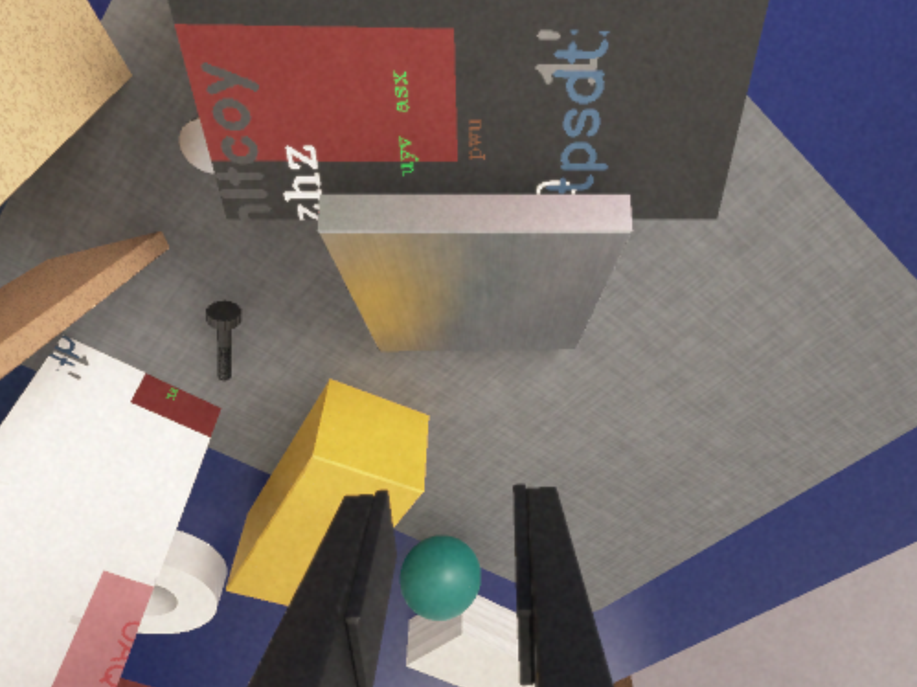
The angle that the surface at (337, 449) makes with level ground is 90°.
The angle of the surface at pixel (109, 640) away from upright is 0°.
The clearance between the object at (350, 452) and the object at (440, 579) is 1.2 inches.
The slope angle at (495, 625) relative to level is 90°.
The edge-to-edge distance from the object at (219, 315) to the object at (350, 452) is 1.4 inches.
